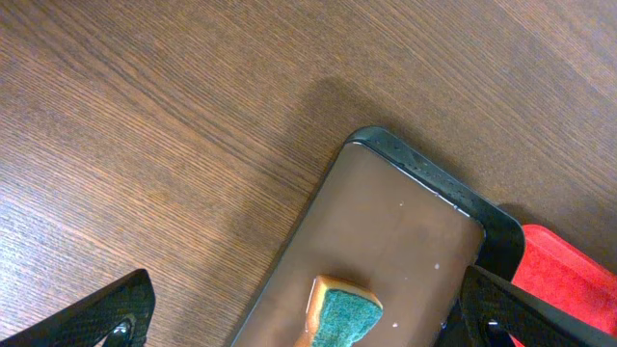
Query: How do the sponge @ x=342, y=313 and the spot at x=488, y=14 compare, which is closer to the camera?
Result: sponge @ x=342, y=313
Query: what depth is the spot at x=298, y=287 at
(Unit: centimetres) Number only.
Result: 25.9
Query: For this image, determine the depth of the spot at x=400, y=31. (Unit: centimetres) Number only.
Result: 28.6
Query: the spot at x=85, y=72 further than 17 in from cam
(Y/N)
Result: N.
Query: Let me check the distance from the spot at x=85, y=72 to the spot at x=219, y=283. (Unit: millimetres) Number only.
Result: 186
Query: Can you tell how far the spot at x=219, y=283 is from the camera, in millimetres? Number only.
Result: 246
